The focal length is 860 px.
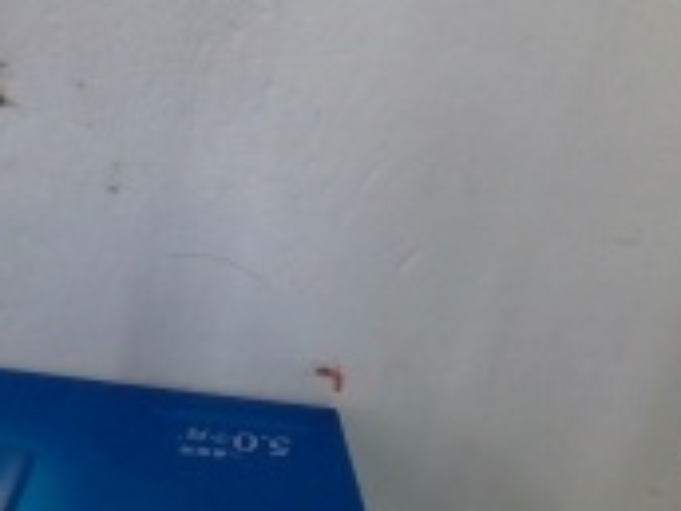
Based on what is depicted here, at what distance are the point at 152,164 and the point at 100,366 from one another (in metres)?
0.068

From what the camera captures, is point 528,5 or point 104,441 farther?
point 528,5

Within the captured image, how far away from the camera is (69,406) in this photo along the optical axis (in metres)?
0.249

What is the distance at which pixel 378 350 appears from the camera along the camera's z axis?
0.282 meters

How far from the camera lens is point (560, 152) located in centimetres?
27.1

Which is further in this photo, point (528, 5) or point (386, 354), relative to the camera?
point (386, 354)

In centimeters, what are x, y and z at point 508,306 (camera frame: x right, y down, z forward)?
(5.2, 1.7, 28.5)

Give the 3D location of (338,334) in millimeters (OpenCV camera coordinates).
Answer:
(-2, 26, 278)

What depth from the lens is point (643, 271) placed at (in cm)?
28.8

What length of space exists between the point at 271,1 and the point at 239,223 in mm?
65

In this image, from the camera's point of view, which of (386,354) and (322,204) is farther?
(386,354)

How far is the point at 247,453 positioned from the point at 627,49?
0.160 metres

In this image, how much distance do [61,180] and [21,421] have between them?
0.072m

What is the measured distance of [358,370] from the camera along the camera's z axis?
283mm

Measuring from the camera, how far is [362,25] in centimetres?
24.9

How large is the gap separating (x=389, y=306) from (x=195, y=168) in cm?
7.6

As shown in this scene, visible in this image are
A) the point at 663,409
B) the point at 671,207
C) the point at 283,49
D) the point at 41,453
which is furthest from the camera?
the point at 663,409

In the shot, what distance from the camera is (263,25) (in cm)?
24.4

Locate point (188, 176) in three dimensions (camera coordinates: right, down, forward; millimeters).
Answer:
(-46, -24, 254)

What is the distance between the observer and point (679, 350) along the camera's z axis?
30.1 cm

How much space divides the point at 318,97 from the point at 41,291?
0.337ft

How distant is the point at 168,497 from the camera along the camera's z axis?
0.714ft

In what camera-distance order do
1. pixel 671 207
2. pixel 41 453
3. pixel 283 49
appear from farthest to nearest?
pixel 671 207, pixel 283 49, pixel 41 453
